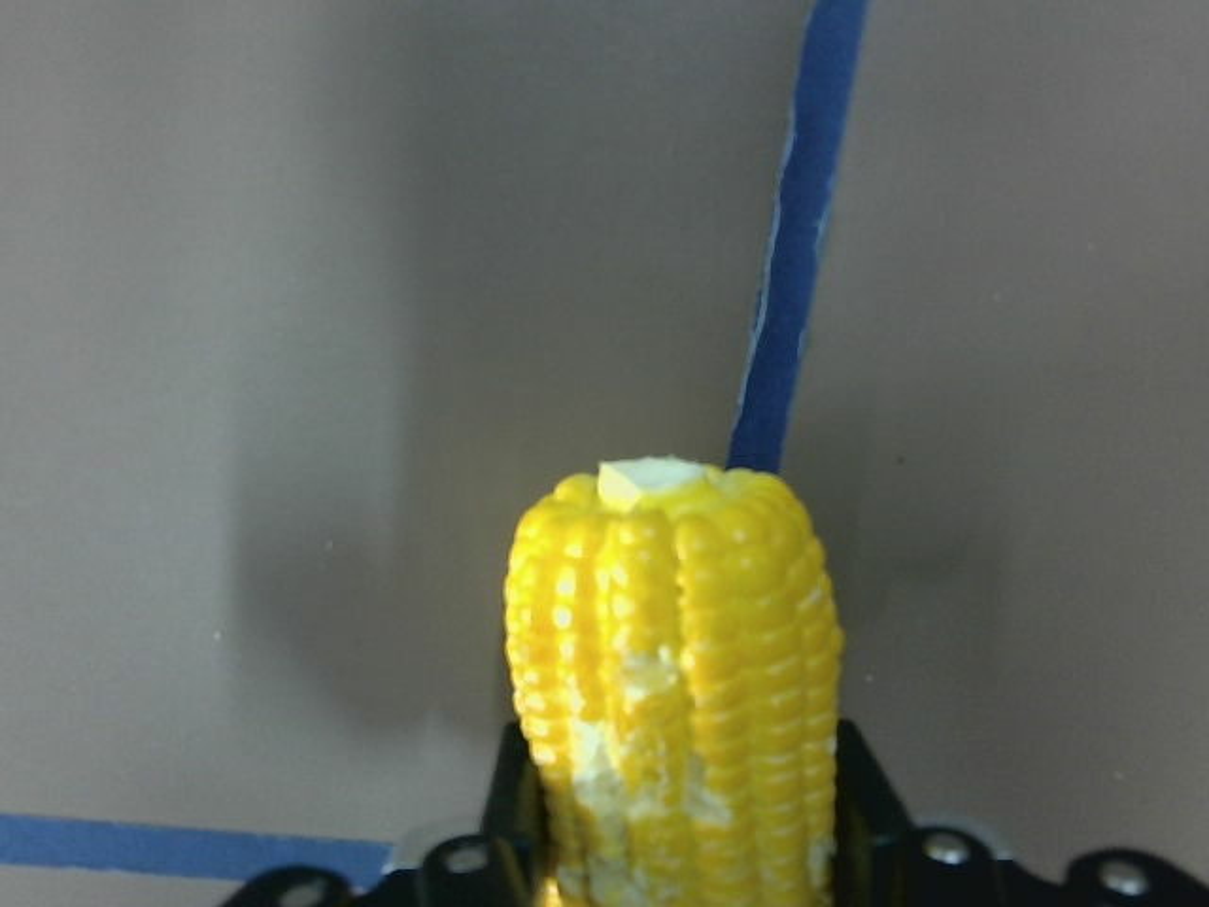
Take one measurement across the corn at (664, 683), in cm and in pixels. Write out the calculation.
True size ≈ 4.8 cm
Opposite edges: (512, 683), (837, 683)
Apparent size = 837 - 512 = 325 px
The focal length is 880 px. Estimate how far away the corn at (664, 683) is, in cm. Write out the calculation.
Depth = focal length * true size / apparent size = 880 * 4.8 / 325 = 13.0 cm
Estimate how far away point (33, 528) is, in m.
0.150
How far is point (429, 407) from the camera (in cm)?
15.4
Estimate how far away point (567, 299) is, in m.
0.153
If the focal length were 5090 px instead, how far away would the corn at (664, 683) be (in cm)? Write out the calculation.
Depth = focal length * true size / apparent size = 5090 * 4.8 / 325 = 75.2 cm
